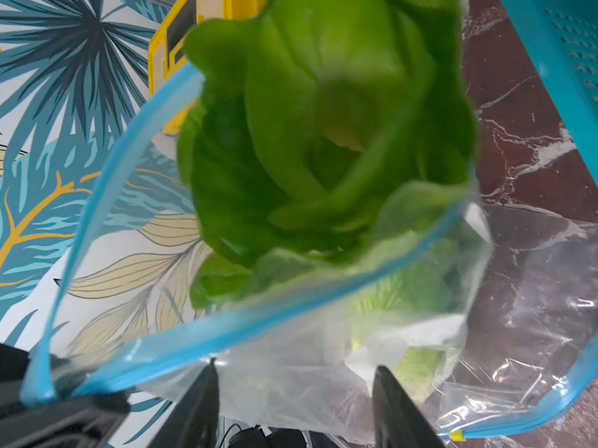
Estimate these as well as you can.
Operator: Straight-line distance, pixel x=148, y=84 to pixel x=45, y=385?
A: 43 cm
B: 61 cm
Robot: B
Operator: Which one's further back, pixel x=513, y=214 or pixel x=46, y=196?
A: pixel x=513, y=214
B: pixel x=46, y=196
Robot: B
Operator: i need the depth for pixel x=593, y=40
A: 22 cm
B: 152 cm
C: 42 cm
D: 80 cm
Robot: A
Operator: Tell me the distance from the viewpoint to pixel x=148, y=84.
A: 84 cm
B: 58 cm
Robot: B
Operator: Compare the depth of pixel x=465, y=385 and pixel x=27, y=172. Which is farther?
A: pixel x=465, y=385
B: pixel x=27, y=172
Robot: B
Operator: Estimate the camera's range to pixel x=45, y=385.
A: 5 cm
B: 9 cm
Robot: B
